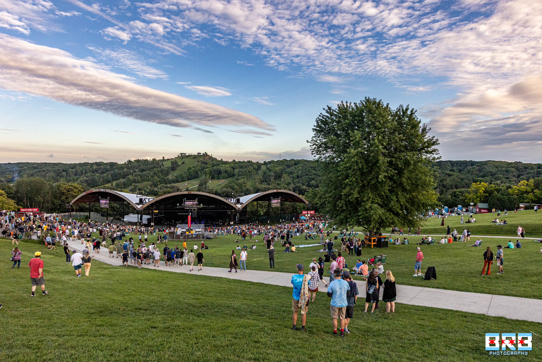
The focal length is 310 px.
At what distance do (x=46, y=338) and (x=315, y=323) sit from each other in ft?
20.2

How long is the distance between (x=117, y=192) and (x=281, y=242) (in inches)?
1475

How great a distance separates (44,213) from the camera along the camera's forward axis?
5525cm

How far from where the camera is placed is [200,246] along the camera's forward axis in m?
29.5

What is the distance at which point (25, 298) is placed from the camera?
9.49m

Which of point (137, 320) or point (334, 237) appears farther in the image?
point (334, 237)

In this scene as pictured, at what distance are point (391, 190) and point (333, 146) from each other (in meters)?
6.06

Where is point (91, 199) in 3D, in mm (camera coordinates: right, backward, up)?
(-35169, -60562, -3693)

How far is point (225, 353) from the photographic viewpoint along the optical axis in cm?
616

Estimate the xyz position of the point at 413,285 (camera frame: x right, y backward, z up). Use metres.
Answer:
(6.04, -13.13, -4.43)

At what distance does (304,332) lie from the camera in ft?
24.1

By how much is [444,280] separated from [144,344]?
1257cm

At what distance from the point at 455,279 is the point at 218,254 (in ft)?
53.4

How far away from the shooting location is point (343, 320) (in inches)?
285

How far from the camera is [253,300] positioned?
10641 mm

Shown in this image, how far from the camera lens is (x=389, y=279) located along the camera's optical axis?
898 centimetres

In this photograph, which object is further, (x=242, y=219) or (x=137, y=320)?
(x=242, y=219)

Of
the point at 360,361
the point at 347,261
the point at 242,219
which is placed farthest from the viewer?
the point at 242,219

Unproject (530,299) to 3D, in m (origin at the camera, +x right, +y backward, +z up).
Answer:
(8.91, -10.62, -4.05)

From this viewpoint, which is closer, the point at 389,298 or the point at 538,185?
the point at 389,298

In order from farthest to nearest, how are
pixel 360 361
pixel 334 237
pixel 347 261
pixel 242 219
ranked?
pixel 242 219, pixel 334 237, pixel 347 261, pixel 360 361

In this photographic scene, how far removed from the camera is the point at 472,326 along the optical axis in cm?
811

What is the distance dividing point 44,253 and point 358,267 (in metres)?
20.5
